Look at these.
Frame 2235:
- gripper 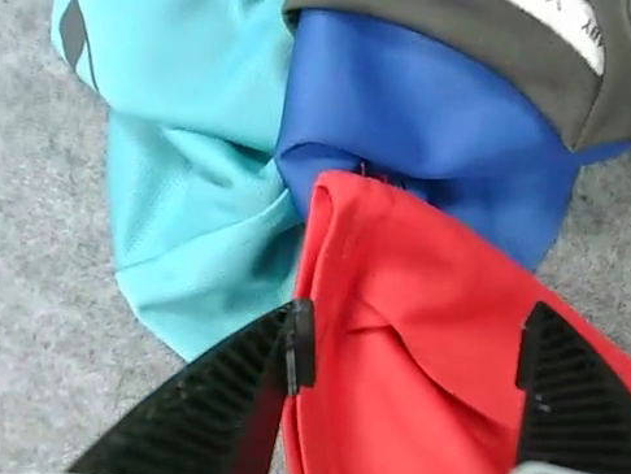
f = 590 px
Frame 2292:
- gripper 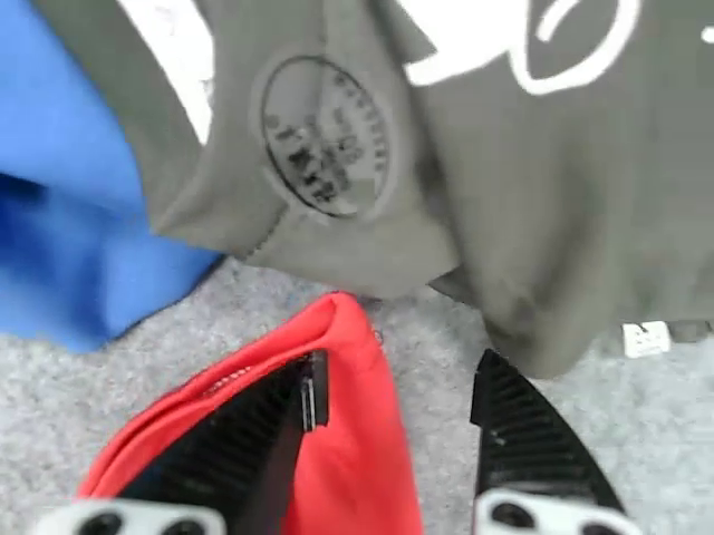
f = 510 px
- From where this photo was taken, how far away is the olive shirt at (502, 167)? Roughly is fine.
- ~104 mm
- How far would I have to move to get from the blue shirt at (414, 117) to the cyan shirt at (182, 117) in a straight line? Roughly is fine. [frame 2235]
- ~66 mm
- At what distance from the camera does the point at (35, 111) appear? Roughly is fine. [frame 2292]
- ~95 mm
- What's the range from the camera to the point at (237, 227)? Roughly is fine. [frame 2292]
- ~99 mm
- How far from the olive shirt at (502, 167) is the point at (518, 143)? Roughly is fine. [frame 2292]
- ~6 mm
